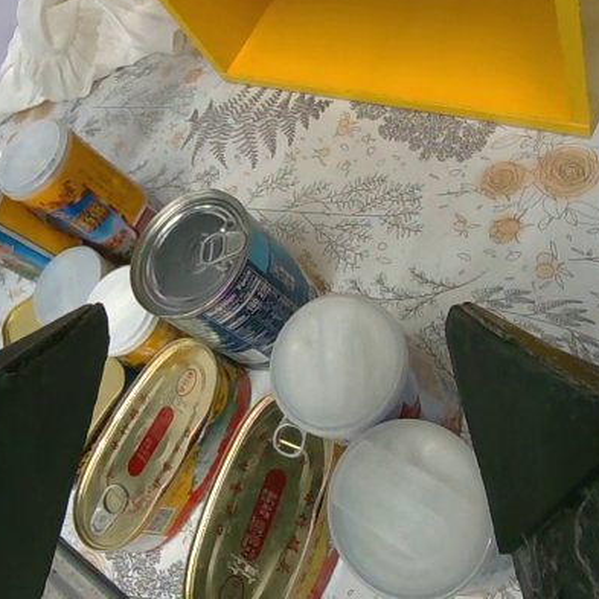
Which side of the white-lidded can at (342, 377), right or left as the camera sees it, would you poke so that it slides farther from the steel can at (209, 272)?
A) right
B) left
Answer: B
I want a half-size crop that excludes the steel can at (209, 272). Which half do I discard, right or left?
A) right
B) left
Answer: B
